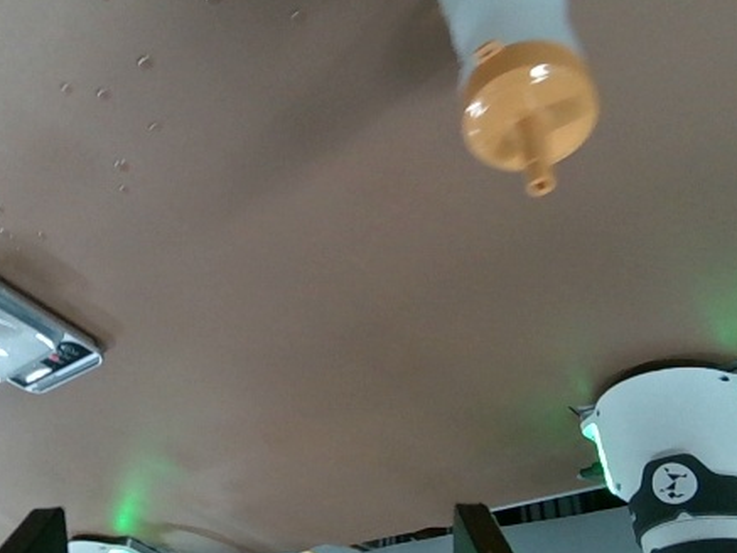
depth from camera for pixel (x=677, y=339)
Close to 644 millimeters.
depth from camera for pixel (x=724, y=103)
Close to 451 millimeters.
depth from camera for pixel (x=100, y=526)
Close to 1147 millimeters.
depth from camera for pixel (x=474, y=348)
Close to 670 millimeters.
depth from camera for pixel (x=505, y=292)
Close to 605 millimeters.
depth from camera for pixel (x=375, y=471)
Close to 896 millimeters.
